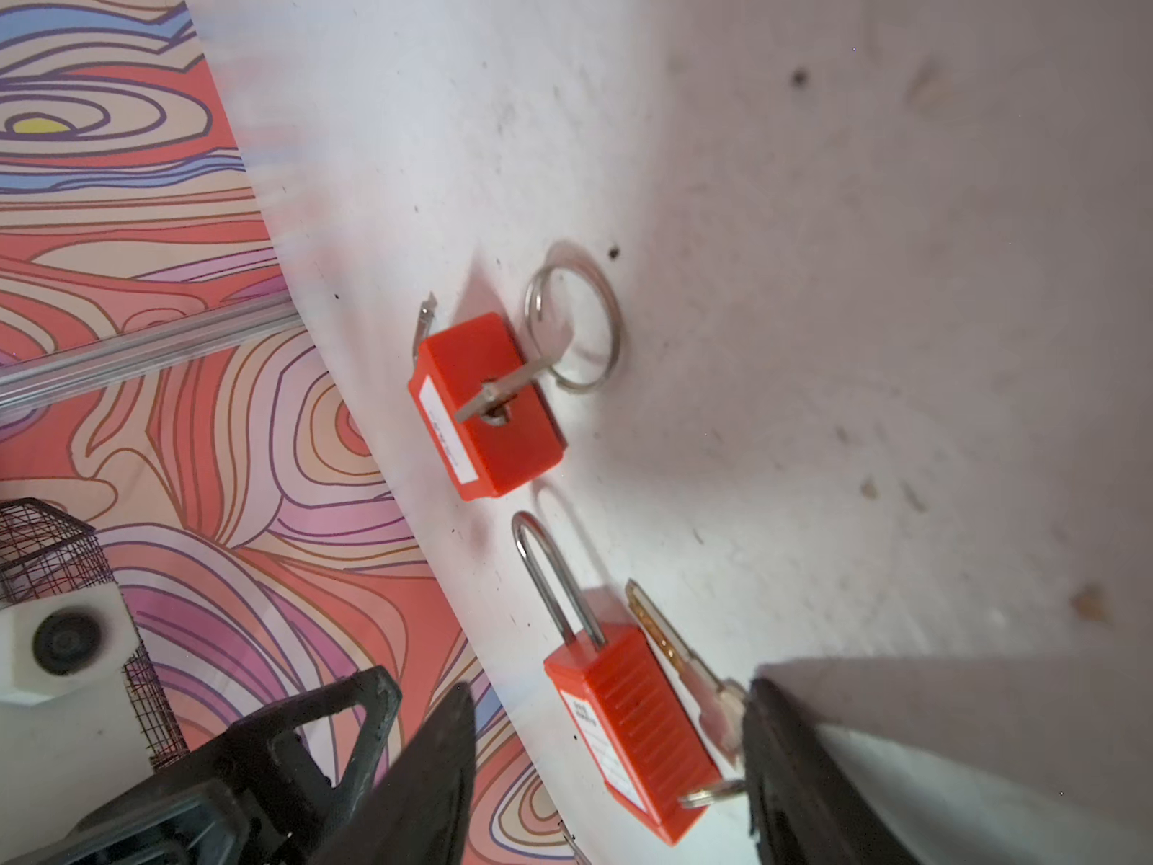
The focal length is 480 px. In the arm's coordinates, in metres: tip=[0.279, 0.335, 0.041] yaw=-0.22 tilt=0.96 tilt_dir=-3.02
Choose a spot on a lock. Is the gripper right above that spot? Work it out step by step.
Lock: at (603, 668)
Going straight down, the gripper lands at: (693, 624)
Error right in the picture ≈ -0.013 m
Error up in the picture ≈ -0.024 m
Picture right, in the arm's axes = (cos(yaw), sin(yaw)) = (cos(-0.22), sin(-0.22)) = (0.976, -0.218)
Picture up, in the arm's axes = (-sin(yaw), cos(yaw)) = (0.218, 0.976)
Move = error right × picture right + error up × picture up = -0.013 × (0.976, -0.218) + (-0.024) × (0.218, 0.976) = (-0.018, -0.021) m
New position = tip + move = (0.279, 0.335) + (-0.018, -0.021) = (0.261, 0.314) m
Distance to move = √((-0.018)² + (-0.021)²) = 0.028 m
Lined up (within 0.02 m)? 0.028 ≥ 0.02, so no
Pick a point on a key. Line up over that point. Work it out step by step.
Key: at (718, 695)
Going straight down, the gripper lands at: (693, 624)
Error right in the picture ≈ 0.010 m
Error up in the picture ≈ -0.013 m
Picture right, in the arm's axes = (cos(yaw), sin(yaw)) = (cos(-0.22), sin(-0.22)) = (0.976, -0.218)
Picture up, in the arm's axes = (-sin(yaw), cos(yaw)) = (0.218, 0.976)
Move = error right × picture right + error up × picture up = 0.010 × (0.976, -0.218) + (-0.013) × (0.218, 0.976) = (0.007, -0.015) m
New position = tip + move = (0.279, 0.335) + (0.007, -0.015) = (0.286, 0.320) m
Distance to move = √(0.007² + (-0.015)²) = 0.017 m
Lined up before the move (within 0.02 m)? 0.017 < 0.02, so yes
